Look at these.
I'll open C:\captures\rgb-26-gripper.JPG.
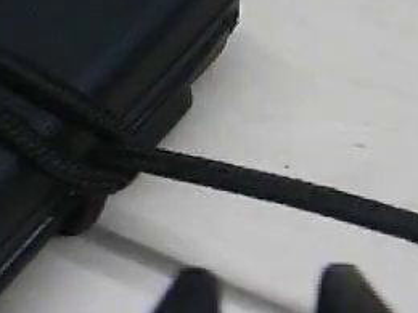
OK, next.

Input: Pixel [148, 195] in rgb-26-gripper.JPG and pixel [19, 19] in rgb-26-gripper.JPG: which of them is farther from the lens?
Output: Pixel [148, 195] in rgb-26-gripper.JPG
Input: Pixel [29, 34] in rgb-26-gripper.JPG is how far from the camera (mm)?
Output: 203mm
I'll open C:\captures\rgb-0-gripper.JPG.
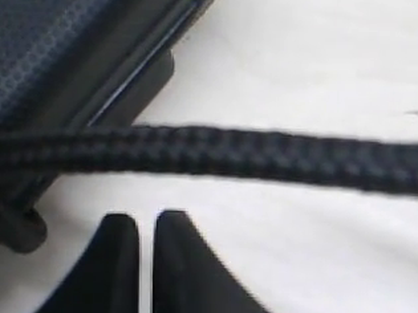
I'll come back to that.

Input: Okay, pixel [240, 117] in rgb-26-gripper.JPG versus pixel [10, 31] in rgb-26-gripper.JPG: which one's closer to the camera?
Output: Pixel [10, 31] in rgb-26-gripper.JPG
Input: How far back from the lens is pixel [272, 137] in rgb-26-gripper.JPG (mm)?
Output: 269mm
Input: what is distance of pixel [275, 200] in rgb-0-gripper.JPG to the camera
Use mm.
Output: 180mm
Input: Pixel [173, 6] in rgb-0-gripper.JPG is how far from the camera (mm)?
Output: 130mm
